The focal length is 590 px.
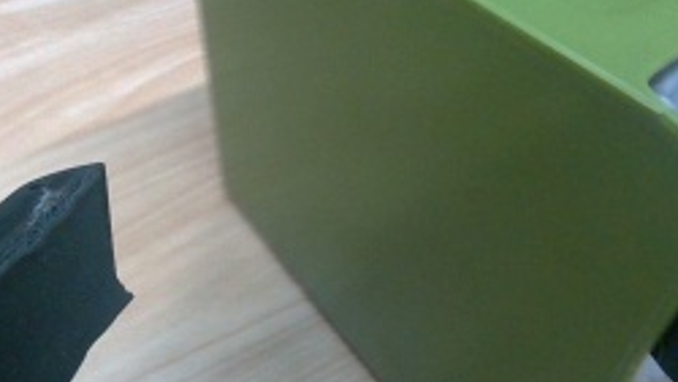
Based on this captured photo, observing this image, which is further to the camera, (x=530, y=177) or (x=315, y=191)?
(x=315, y=191)

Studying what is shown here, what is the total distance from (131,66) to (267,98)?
146mm

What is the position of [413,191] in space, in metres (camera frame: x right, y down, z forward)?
(0.014, 0.000, 0.117)

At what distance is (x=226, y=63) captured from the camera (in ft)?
0.543

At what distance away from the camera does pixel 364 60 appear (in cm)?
11.2

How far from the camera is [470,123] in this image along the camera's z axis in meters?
0.095

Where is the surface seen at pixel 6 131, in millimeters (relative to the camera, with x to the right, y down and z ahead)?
(-141, -25, 241)

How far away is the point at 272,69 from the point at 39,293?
87 mm

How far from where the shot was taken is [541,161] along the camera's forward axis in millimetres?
86

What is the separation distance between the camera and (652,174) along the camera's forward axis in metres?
0.073

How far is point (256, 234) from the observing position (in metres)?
0.212

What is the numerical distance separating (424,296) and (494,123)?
5.4cm

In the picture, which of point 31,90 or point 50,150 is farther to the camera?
point 31,90

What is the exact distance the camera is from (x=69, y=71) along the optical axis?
26.8 centimetres

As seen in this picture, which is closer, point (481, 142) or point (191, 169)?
point (481, 142)

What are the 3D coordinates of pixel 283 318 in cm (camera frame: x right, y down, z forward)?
(-1.8, 4.1, 19.1)

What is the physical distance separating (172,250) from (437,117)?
13.4 centimetres

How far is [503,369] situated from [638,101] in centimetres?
6.6

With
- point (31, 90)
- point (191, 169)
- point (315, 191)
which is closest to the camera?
point (315, 191)

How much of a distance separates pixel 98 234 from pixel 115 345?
0.109 m

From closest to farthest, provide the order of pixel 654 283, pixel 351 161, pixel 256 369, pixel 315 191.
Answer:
1. pixel 654 283
2. pixel 351 161
3. pixel 315 191
4. pixel 256 369

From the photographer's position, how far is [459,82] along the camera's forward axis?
0.306ft

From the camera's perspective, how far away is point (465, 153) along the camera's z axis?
3.90 inches
